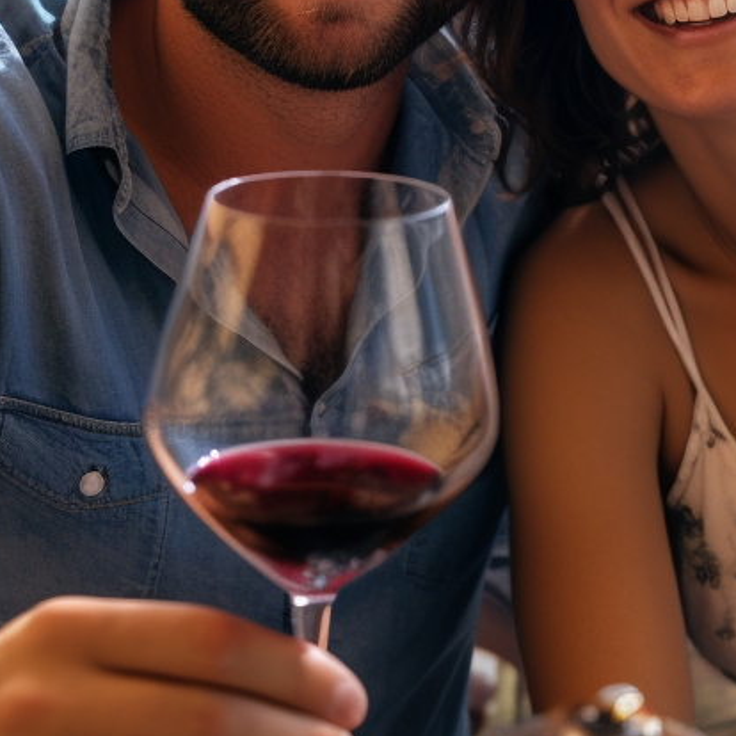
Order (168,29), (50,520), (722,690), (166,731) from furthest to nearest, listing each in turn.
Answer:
(722,690) → (168,29) → (50,520) → (166,731)

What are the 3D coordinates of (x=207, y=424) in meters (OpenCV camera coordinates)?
(-0.08, 0.03, 0.83)

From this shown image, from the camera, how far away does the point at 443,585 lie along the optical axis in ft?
5.31

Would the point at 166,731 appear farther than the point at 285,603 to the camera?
No

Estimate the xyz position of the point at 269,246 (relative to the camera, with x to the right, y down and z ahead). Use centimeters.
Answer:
(-5, -6, 81)

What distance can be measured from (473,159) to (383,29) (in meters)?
0.21

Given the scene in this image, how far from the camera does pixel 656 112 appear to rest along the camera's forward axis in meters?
1.70

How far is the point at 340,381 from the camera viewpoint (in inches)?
32.7

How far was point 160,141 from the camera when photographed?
1687mm

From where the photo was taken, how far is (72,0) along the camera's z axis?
1.66 metres

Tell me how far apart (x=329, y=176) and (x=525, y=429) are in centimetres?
73

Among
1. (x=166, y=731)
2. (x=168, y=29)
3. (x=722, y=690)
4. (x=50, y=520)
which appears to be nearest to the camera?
(x=166, y=731)

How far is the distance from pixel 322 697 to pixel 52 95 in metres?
0.93

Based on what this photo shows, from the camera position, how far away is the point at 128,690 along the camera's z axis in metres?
0.78

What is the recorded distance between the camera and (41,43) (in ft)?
5.32

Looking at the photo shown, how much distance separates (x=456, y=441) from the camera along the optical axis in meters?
0.85

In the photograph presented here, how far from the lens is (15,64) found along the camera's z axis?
5.09 feet

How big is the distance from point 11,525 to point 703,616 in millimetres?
685

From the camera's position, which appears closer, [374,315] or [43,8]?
[374,315]

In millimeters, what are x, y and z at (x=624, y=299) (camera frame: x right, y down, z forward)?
(258, -68, 1629)

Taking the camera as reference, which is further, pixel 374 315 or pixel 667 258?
pixel 667 258

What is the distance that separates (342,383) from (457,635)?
0.89 meters

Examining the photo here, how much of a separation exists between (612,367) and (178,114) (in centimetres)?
54
